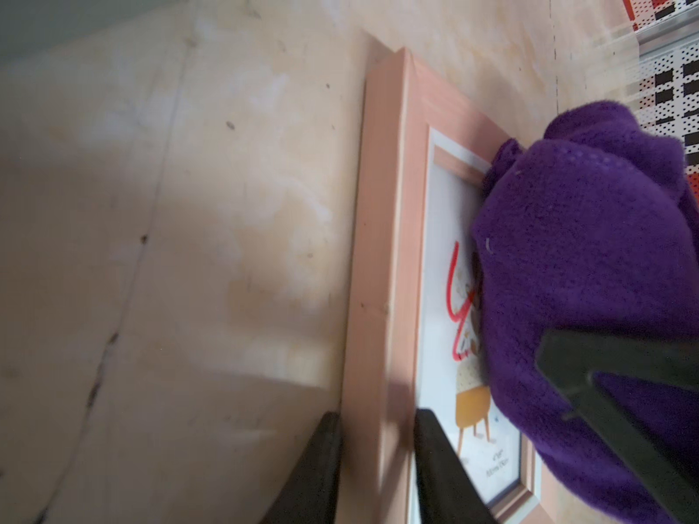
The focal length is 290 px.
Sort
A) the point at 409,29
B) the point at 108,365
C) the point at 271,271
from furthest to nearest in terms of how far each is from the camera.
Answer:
the point at 409,29 → the point at 271,271 → the point at 108,365

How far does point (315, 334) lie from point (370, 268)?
0.087 ft

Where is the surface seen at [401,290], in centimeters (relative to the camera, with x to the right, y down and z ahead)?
(1.7, 0.8, 9.0)

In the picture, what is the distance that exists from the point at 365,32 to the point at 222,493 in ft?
0.473

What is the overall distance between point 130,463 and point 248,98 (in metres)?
0.088

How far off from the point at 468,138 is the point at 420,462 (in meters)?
0.110

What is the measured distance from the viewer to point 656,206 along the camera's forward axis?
77 mm

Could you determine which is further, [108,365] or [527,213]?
[527,213]

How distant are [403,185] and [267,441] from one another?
0.269ft

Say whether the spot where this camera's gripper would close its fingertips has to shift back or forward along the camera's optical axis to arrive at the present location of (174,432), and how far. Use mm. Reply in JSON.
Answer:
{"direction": "back", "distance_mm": 21}

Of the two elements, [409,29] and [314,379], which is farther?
[409,29]

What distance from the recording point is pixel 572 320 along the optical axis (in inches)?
3.57

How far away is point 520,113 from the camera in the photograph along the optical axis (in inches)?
7.21

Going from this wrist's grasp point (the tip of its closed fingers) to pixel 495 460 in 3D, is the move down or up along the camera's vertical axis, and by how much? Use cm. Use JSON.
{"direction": "down", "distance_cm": 4.0}

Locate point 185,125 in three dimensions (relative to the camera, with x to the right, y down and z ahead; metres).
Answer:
(-0.040, -0.032, 0.075)

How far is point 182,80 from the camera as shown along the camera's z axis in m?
0.075

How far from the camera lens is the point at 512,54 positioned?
0.578 ft

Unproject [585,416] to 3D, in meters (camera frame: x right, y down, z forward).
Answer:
(0.074, 0.046, 0.086)

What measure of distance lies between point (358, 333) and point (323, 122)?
0.065 m

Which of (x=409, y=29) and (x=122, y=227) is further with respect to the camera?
(x=409, y=29)

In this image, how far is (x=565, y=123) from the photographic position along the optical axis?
111 millimetres

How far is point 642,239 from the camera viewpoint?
3.06 inches

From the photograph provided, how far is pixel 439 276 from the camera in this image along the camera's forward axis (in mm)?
114

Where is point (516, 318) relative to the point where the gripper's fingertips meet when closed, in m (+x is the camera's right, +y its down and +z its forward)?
(0.053, -0.030, 0.007)

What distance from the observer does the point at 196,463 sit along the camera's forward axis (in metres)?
0.077

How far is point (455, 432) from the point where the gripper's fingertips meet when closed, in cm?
4.5

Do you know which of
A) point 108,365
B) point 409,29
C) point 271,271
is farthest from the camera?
point 409,29
